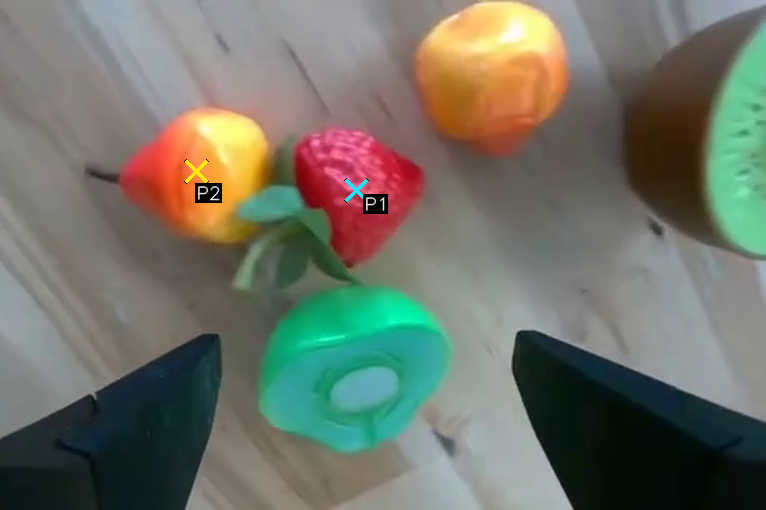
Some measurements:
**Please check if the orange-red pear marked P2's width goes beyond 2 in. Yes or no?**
no

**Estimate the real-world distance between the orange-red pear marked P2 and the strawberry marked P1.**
Measured point to point, the orange-red pear marked P2 and the strawberry marked P1 are 1.3 in apart.

